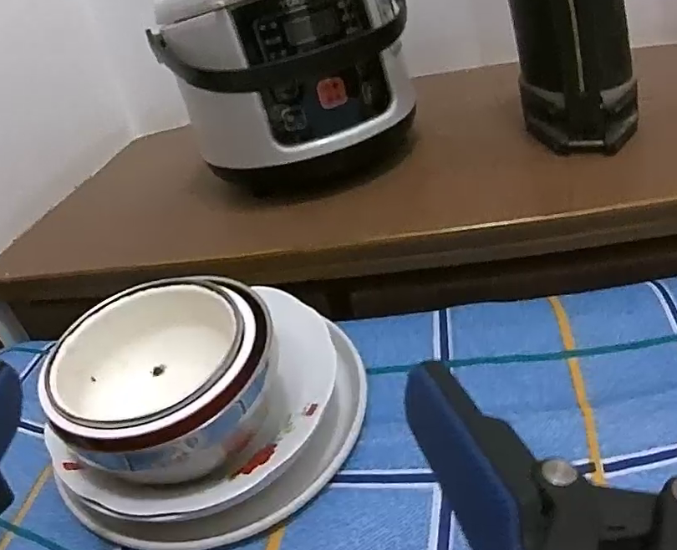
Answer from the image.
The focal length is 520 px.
Compute the depth difference, point (142,350) minus point (381,513).
A: 33.0 cm B: 5.7 cm C: 10.3 cm D: 18.4 cm
=> B
How far away from the viewer does point (564,201) sit?
A: 71.2 cm B: 33.7 cm
=> B
How far does point (51,169) lie from the point of view of this shot?
A: 56.4 cm B: 8.3 cm C: 15.7 cm D: 29.8 cm
=> A
Depth estimate for point (433,224), please.
A: 35.2 cm B: 49.4 cm
=> A
Range to point (379,330)?
A: 8.0 cm B: 16.6 cm C: 3.8 cm D: 34.5 cm
=> D
What distance is point (266,127) from the camera at?
A: 17.8 cm B: 12.1 cm C: 38.5 cm D: 26.1 cm
=> C
